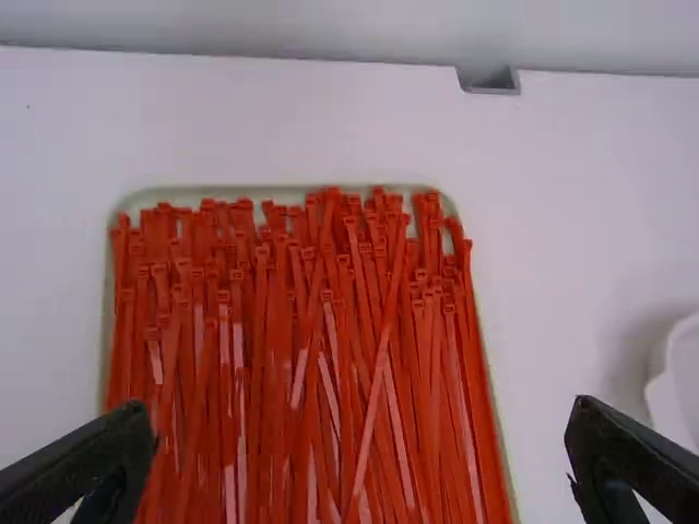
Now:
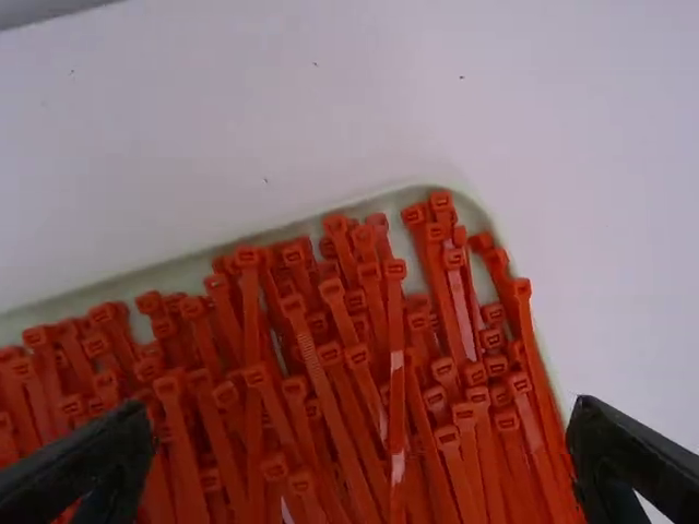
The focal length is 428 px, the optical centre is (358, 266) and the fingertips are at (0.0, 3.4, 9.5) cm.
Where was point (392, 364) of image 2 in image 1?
[395, 263]
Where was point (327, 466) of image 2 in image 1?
[352, 306]
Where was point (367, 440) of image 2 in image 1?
[376, 297]
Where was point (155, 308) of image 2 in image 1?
[271, 209]
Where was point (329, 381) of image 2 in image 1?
[361, 262]
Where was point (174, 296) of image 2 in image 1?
[280, 205]
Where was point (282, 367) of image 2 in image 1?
[338, 248]
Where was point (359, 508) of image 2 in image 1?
[365, 332]
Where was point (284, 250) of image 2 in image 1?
[349, 196]
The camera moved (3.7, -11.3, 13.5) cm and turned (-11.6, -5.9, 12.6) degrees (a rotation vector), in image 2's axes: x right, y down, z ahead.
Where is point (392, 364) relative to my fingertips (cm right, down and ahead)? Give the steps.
Same point in image 1: (395, 263)
Lens distortion: small
Without the rotation = (395, 263) rotated by (11.6, 5.9, -12.6) degrees = (430, 162)
Parallax in y = 162 − 364 = -202 px
Pixels from centre = 162 − 266 = -104 px
Depth = (focal length × move down − pixels from centre × move ahead) / parallax = (428 × (-11.3) − (-104) × 13.5) / (-202) = (-4836.4 − (-1404)) / (-202) = -3432.4 / (-202) = 17.0 cm
Right of the camera = (x − centre x) × depth / focal length = (392 − 358) × 17.0 / 428 = 1.4 cm
Down from the camera = (y − centre y) × depth / focal length = (364 − 266) × 17.0 / 428 = 3.9 cm
Offset = (right, down, depth) − fingertips = (1.4, 3.9, 17.0) − (0.0, 3.4, 9.5) = (1.4, 0.5, 7.5) cm
Between the fingers? no
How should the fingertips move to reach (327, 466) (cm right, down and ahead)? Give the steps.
Same point in image 1: (352, 306)
Lens distortion: small
Without the rotation = (352, 306) rotated by (11.6, 5.9, -12.6) degrees = (395, 215)
Parallax in y = 215 − 466 = -251 px
Pixels from centre = 215 − 266 = -51 px
Depth = (focal length × move down − pixels from centre × move ahead) / parallax = (428 × (-11.3) − (-51) × 13.5) / (-251) = (-4836.4 − (-688.5)) / (-251) = -4147.9 / (-251) = 16.5 cm
Right of the camera = (x − centre x) × depth / focal length = (327 − 358) × 16.5 / 428 = -1.2 cm
Down from the camera = (y − centre y) × depth / focal length = (466 − 266) × 16.5 / 428 = 7.7 cm
Offset = (right, down, depth) − fingertips = (-1.2, 7.7, 16.5) − (0.0, 3.4, 9.5) = (-1.2, 4.3, 7.0) cm
Between the fingers? no
